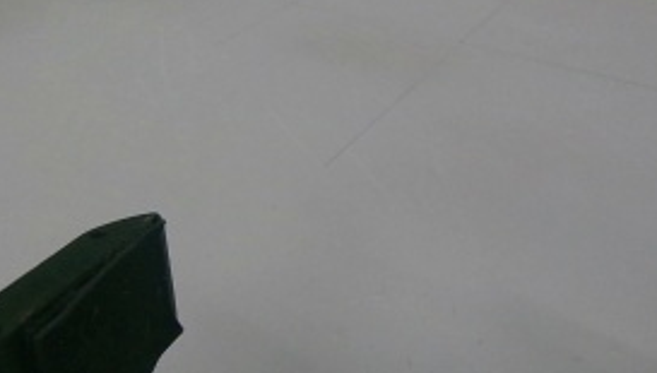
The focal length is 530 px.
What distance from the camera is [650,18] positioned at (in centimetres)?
31.1

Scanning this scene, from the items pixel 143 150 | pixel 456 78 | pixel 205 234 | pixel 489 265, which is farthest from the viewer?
pixel 456 78

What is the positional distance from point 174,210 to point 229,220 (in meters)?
0.022

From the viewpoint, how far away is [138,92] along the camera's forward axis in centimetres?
26.9

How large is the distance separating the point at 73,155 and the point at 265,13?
161mm

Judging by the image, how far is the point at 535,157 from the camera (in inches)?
8.32

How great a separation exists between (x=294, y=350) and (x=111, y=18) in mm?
274

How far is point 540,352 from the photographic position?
0.467 feet

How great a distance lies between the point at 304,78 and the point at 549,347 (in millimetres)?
181

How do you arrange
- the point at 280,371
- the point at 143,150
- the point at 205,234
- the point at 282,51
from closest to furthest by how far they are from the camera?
the point at 280,371 → the point at 205,234 → the point at 143,150 → the point at 282,51

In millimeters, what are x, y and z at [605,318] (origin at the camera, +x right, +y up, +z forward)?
(84, -40, 149)

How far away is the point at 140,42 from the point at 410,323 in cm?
24.1

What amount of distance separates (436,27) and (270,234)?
190 mm

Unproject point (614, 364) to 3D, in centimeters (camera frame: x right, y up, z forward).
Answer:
(8.1, -5.0, 13.7)

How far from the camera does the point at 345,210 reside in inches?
7.65

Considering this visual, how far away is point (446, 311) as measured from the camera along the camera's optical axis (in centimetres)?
15.6

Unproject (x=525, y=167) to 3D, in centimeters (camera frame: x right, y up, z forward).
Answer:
(8.1, 0.8, 20.7)

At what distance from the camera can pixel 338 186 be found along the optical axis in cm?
20.5

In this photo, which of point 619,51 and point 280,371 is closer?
point 280,371

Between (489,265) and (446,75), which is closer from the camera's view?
(489,265)

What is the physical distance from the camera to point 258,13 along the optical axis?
0.341 metres

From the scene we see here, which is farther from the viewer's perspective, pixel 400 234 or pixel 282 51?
pixel 282 51

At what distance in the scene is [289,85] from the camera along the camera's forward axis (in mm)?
268
